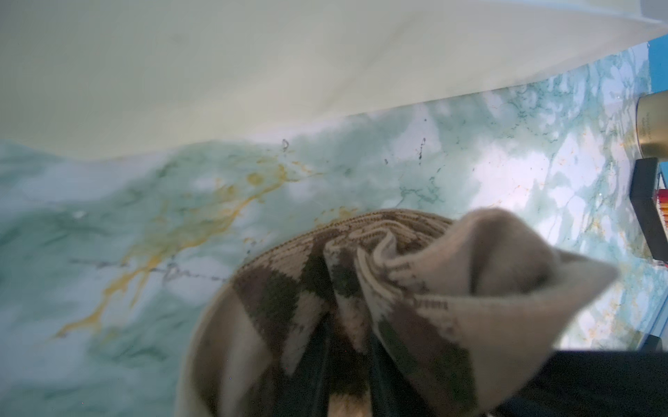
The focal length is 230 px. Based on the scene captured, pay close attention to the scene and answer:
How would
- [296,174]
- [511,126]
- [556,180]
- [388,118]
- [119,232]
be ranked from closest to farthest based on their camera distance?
[119,232] < [296,174] < [388,118] < [511,126] < [556,180]

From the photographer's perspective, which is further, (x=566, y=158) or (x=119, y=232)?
(x=566, y=158)

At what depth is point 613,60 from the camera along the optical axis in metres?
0.303

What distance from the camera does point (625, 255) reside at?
0.293m

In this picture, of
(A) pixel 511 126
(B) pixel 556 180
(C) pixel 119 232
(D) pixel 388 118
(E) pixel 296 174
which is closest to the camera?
(C) pixel 119 232

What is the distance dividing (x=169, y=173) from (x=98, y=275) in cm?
3.2

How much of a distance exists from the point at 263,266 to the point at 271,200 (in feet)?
0.078

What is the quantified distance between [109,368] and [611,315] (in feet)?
1.381

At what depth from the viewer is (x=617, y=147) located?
293 millimetres

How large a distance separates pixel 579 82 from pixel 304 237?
32.1 cm

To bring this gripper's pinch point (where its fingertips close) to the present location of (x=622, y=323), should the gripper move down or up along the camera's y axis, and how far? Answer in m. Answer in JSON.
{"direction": "down", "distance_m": 0.095}

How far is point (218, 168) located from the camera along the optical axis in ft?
0.267

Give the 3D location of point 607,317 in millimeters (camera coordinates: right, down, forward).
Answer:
(282, 128, 255)

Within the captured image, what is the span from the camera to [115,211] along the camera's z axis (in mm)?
68

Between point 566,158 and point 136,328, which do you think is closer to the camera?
point 136,328

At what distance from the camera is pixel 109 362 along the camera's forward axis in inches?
2.64

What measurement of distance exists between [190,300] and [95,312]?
22mm

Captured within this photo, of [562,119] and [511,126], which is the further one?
[562,119]

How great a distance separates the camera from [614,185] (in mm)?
283

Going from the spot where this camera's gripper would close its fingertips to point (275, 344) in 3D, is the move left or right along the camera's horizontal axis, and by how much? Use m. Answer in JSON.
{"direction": "left", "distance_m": 0.023}

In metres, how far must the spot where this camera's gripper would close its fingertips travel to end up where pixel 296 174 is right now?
0.061

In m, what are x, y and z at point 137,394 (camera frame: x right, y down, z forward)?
(-0.063, 0.056, 0.070)

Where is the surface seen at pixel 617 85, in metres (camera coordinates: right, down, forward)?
(0.353, -0.131, 0.305)

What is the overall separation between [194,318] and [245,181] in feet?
0.150

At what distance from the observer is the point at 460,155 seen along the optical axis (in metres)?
0.144

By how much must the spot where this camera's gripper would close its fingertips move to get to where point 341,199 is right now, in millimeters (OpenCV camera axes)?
(-2, -48, 10)

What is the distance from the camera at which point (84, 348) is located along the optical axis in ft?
0.212
